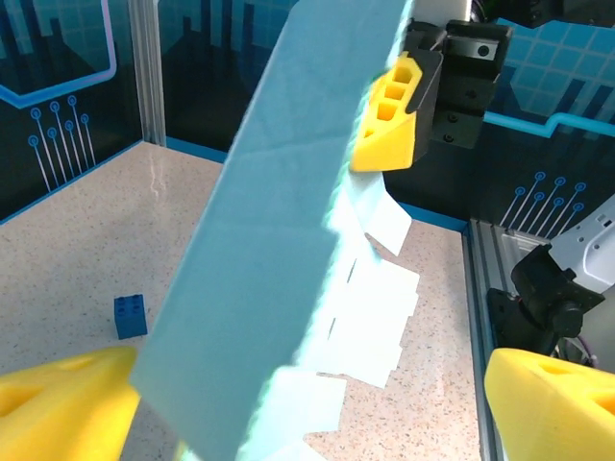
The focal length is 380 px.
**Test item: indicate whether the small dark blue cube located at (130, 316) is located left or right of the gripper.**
left

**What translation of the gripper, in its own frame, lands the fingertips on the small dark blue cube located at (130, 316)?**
left by 20.6 centimetres / down by 20.5 centimetres / forward by 25.8 centimetres

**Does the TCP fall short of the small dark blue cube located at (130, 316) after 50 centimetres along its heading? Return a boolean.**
false

